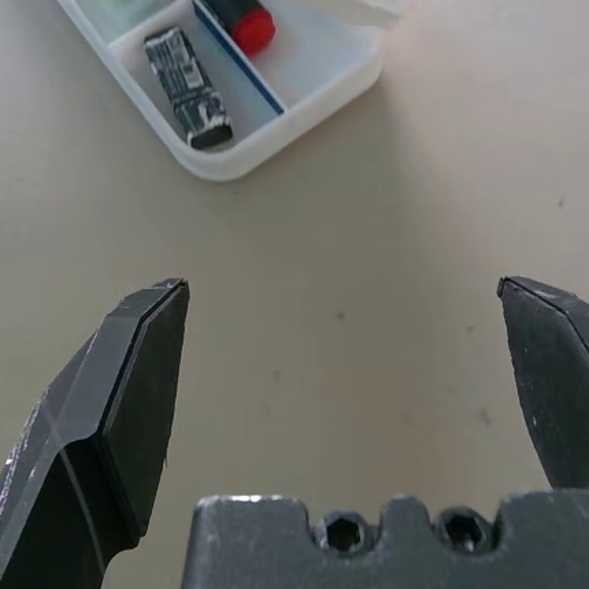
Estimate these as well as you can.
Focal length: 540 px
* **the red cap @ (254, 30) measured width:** 1.6 centimetres
